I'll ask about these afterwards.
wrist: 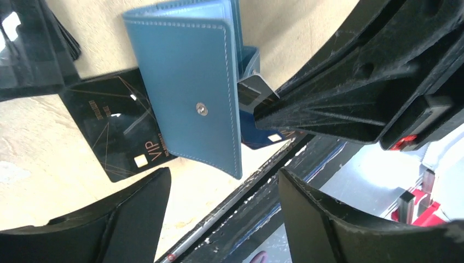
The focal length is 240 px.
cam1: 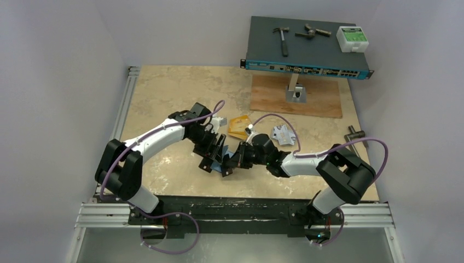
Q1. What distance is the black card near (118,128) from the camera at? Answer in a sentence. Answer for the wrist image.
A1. The camera depth at the black card near (118,128) is 6.9 inches.

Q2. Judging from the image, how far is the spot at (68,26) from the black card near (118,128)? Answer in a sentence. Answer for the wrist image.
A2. Measured point to point, the spot at (68,26) and the black card near (118,128) are 2.8 inches apart.

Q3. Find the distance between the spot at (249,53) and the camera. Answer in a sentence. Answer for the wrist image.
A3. The camera depth at the spot at (249,53) is 7.0 inches.

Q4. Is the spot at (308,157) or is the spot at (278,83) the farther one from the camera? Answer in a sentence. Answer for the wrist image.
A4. Comparing how far the spot at (308,157) and the spot at (278,83) are from the camera, the farther is the spot at (308,157).

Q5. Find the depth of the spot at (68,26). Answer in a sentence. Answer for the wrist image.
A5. Measured from the camera, the spot at (68,26) is 5.2 inches away.

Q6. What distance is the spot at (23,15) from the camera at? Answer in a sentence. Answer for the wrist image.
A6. Seen from the camera, the spot at (23,15) lies at a depth of 4.3 inches.

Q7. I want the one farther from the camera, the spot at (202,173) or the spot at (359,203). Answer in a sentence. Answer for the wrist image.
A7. As for the spot at (202,173) and the spot at (359,203), the farther away is the spot at (359,203).

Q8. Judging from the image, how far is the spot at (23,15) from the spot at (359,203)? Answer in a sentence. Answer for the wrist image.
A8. distance from the spot at (23,15) to the spot at (359,203) is roughly 23.2 inches

